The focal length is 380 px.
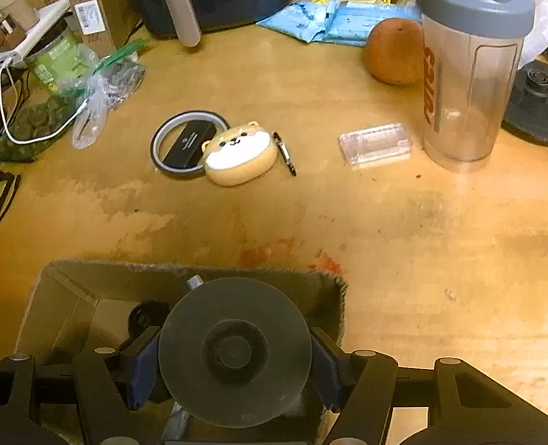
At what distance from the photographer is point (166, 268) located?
25.3cm

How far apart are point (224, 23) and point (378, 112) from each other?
307 mm

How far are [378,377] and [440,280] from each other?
0.23 m

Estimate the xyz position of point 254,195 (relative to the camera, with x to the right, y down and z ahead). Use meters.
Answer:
(-0.018, -0.025, 0.368)

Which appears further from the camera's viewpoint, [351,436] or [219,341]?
[219,341]

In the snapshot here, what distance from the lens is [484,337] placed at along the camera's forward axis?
0.832 feet

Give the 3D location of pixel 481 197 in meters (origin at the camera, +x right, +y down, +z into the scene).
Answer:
(0.188, -0.024, 0.317)

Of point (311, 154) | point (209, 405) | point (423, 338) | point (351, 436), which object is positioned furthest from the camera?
point (311, 154)

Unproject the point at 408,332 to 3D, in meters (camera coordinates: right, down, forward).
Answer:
(0.101, 0.080, 0.270)

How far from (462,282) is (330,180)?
15.2cm

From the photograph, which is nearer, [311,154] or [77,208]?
[311,154]

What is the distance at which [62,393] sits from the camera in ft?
0.25

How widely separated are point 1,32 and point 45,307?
0.43 metres

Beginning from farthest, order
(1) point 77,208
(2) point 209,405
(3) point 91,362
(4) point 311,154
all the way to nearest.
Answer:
(1) point 77,208, (4) point 311,154, (2) point 209,405, (3) point 91,362

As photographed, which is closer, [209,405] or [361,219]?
[209,405]

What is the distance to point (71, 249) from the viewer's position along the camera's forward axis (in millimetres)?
381

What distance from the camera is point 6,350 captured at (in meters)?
0.33

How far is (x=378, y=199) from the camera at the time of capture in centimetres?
33.9

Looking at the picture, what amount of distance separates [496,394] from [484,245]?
256 millimetres

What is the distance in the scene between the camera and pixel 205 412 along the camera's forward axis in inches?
4.42

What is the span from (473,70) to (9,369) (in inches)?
11.97

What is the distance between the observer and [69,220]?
40.5 centimetres

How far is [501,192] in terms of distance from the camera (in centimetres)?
31.5
